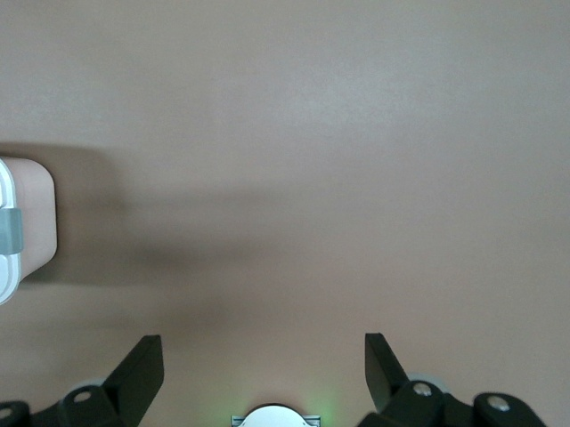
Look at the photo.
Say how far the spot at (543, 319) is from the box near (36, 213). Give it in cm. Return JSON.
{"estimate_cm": 92.8}

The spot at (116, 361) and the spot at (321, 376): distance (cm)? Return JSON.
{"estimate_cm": 41.4}

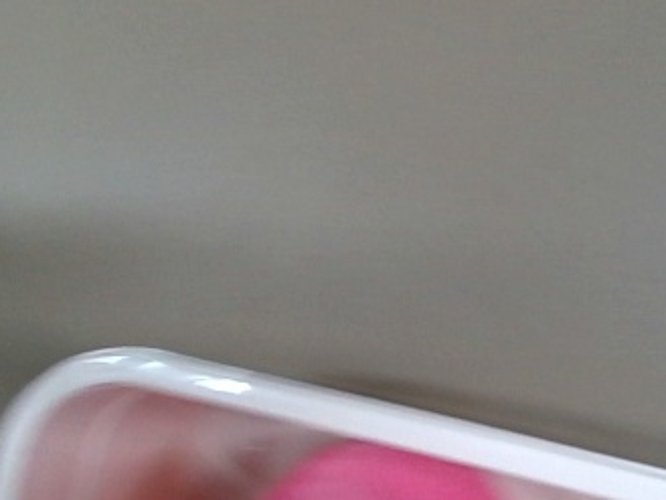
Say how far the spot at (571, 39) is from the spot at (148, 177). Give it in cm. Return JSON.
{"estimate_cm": 25.3}

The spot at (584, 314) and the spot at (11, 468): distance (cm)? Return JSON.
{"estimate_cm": 27.8}

